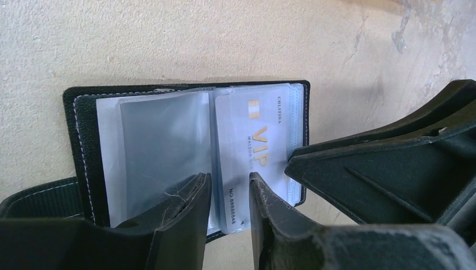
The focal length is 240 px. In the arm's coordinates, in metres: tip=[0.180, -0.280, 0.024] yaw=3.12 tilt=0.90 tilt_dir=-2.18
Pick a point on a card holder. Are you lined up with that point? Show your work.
Card holder: pixel (81, 98)
Where the gripper would land, going straight down: (228, 177)
Offset right in the image ≈ -0.073 m
Offset up in the image ≈ 0.046 m
Image right, in the arm's axes = (cos(yaw), sin(yaw)) = (cos(3.12), sin(3.12)) = (-1.000, 0.022)
Image up, in the arm's axes = (-sin(yaw), cos(yaw)) = (-0.022, -1.000)
Move = offset right × image right + offset up × image up = -0.073 × (-1.000, 0.022) + 0.046 × (-0.022, -1.000) = (0.072, -0.048) m
Target = tip + move = (0.180, -0.280) + (0.072, -0.048) = (0.252, -0.328) m
Length of the move = √(0.072² + (-0.048)²) = 0.087 m
Lined up (within 0.02 m)? 0.087 ≥ 0.02, so no
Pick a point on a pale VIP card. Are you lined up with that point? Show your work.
Pale VIP card: pixel (252, 127)
Where the gripper would land, going straight down: (228, 177)
Offset right in the image ≈ 0.018 m
Offset up in the image ≈ 0.029 m
Image right, in the arm's axes = (cos(yaw), sin(yaw)) = (cos(3.12), sin(3.12)) = (-1.000, 0.022)
Image up, in the arm's axes = (-sin(yaw), cos(yaw)) = (-0.022, -1.000)
Move = offset right × image right + offset up × image up = 0.018 × (-1.000, 0.022) + 0.029 × (-0.022, -1.000) = (-0.019, -0.029) m
Target = tip + move = (0.180, -0.280) + (-0.019, -0.029) = (0.161, -0.309) m
Length of the move = √((-0.019)² + (-0.029)²) = 0.035 m
Lined up (within 0.02 m)? 0.035 ≥ 0.02, so no
